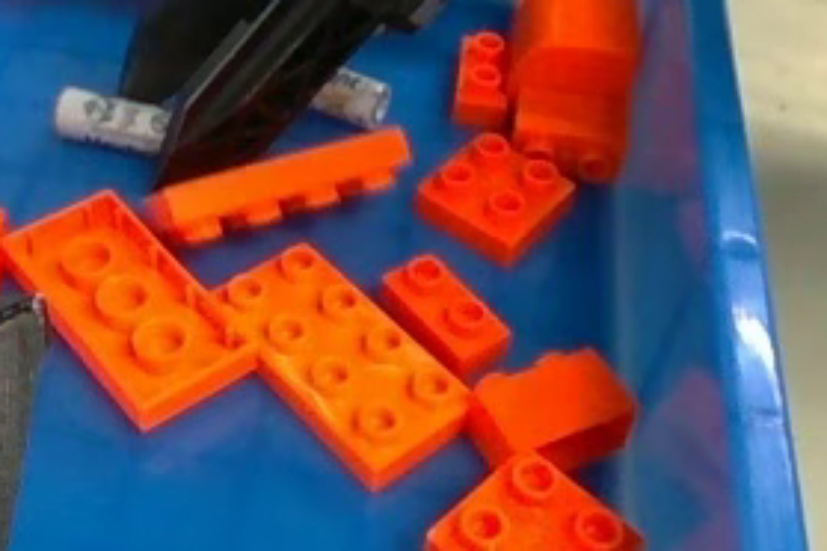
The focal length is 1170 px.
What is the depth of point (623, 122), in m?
0.304
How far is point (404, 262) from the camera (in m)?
0.284
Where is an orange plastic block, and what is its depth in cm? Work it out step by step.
Pixel: (372, 392)
Endpoints: (250, 270), (432, 453)
Size in pixels = √((432 − 250)² + (453 − 270)²) = 258 px
True size ≈ 5.8 cm
Depth = focal length × true size ÷ size in pixels = 1170 × 5.8 ÷ 258 = 26.3 cm
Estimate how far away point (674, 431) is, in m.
0.215
